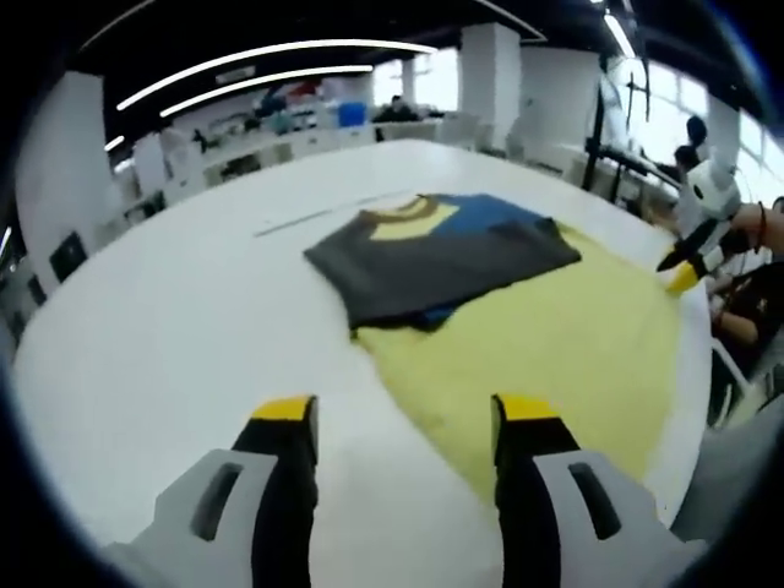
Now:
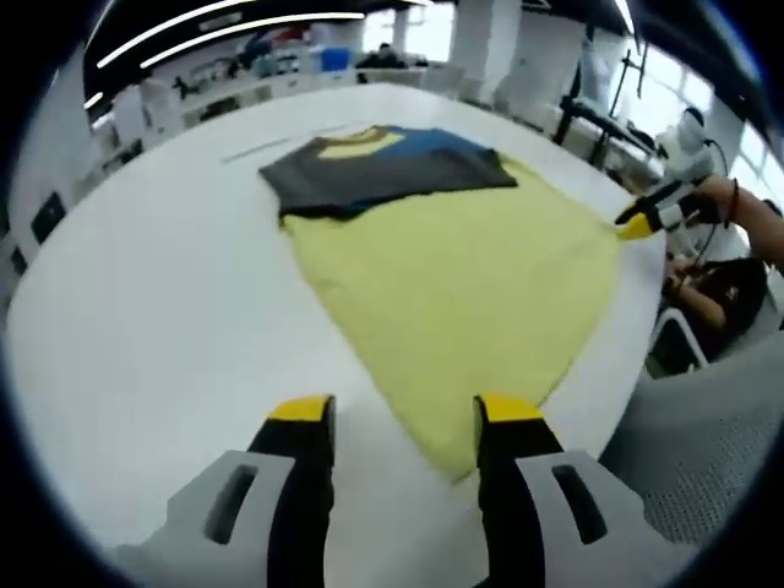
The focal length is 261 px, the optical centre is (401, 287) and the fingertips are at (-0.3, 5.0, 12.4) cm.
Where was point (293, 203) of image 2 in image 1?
[365, 312]
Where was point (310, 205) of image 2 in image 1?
[387, 313]
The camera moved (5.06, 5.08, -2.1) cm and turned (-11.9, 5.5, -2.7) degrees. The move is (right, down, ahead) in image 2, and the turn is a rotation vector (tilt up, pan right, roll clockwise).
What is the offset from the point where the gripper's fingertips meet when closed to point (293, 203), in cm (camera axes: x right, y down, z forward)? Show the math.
Match in image 1: (365, 312)
Lens distortion: too large to triangulate
Depth ≈ 23.0 cm
Right of the camera ≈ -10.5 cm
Down from the camera ≈ -8.2 cm
Offset = (right, down, depth) − fingertips = (-10.5, -8.2, 23.0) − (-0.3, 5.0, 12.4) = (-10.2, -13.2, 10.6) cm
Is that point where the fingertips would close? no
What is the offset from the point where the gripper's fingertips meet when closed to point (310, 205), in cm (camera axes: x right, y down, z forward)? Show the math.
Match in image 1: (387, 313)
Lens distortion: too large to triangulate
Depth ≈ 22.9 cm
Right of the camera ≈ -8.6 cm
Down from the camera ≈ -7.8 cm
Offset = (right, down, depth) − fingertips = (-8.6, -7.8, 22.9) − (-0.3, 5.0, 12.4) = (-8.3, -12.8, 10.5) cm
Is that point where the fingertips would close? no
